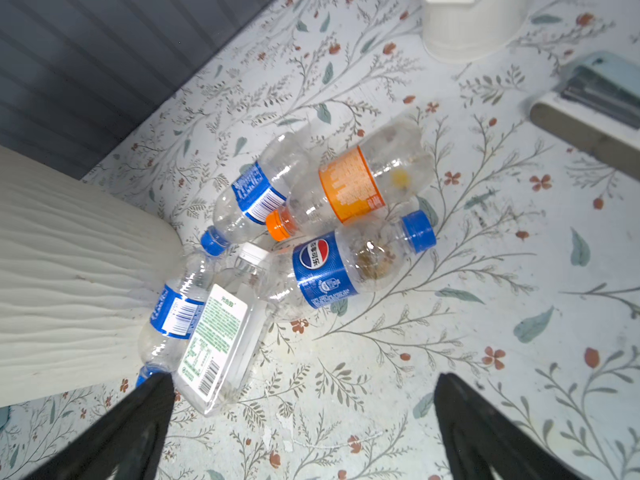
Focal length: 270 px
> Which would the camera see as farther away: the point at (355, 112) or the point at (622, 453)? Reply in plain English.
The point at (355, 112) is deeper.
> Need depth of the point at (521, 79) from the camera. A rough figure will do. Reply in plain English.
246 millimetres, roughly.
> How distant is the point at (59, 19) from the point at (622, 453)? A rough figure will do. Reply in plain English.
My estimate is 738 millimetres.
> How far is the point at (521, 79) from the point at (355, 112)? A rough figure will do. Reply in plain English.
Best guess: 153 millimetres.
